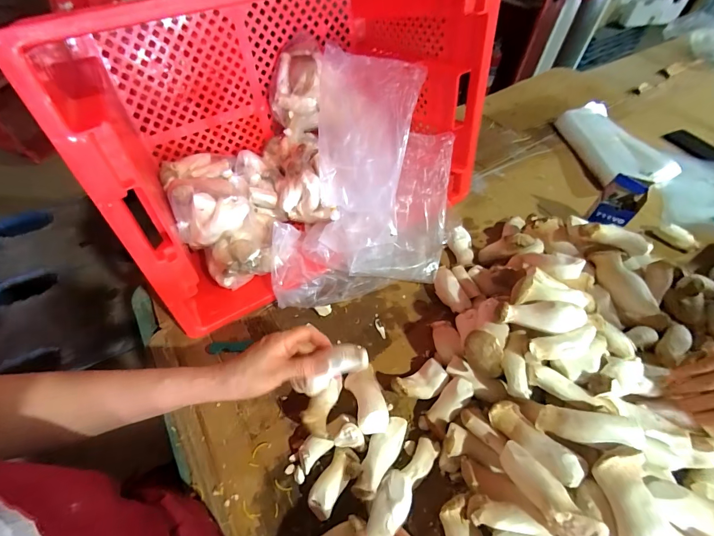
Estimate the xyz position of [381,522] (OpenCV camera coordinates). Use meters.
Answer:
(0.025, 0.263, 0.360)

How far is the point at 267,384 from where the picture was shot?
381 millimetres

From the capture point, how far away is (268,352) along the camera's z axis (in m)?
0.385

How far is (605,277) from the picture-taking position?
1.799 feet

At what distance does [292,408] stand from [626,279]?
0.532 m

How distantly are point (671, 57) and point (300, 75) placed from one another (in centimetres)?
146.4

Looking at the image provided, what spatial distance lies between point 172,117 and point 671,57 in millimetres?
1709

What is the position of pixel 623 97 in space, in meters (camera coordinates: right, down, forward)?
(0.841, -0.540, 1.105)

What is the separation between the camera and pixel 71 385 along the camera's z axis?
1.095ft

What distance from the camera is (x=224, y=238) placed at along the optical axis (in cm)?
59.4

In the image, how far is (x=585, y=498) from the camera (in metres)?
0.365

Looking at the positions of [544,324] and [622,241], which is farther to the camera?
[622,241]

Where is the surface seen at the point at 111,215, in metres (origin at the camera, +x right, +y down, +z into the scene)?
(-0.280, -0.060, 0.382)

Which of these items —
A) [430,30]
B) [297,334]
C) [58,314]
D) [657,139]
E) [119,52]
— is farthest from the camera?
[58,314]

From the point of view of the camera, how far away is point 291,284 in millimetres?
594

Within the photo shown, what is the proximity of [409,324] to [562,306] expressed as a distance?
0.231 m

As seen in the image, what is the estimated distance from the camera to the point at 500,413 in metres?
0.429

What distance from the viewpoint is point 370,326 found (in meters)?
0.590

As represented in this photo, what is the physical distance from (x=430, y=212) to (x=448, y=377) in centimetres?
29.6

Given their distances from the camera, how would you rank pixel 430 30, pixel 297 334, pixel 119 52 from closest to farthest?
pixel 297 334, pixel 119 52, pixel 430 30

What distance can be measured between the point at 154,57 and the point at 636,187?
34.79 inches

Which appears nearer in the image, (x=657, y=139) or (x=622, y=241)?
(x=622, y=241)

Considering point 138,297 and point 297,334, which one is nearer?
point 297,334
